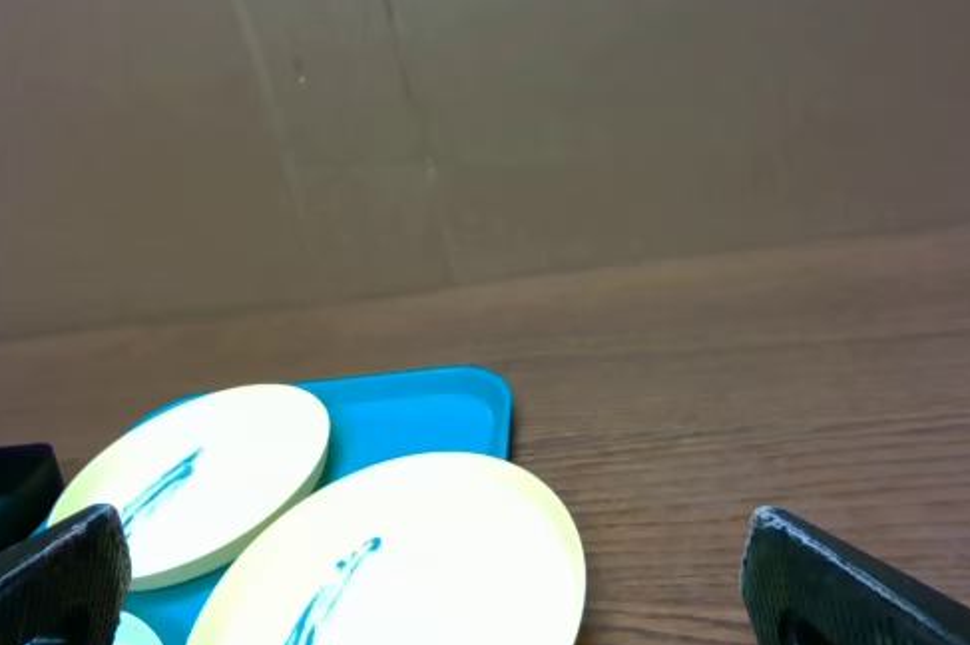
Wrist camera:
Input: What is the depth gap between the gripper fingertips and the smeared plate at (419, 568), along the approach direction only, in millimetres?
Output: 166
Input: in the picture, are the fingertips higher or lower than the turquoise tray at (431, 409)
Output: lower
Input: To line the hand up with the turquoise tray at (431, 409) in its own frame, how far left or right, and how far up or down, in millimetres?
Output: 3 left, 184 down
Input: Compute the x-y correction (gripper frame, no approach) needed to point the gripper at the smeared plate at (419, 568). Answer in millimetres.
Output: 8 left, 183 down
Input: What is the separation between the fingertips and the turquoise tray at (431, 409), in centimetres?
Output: 36
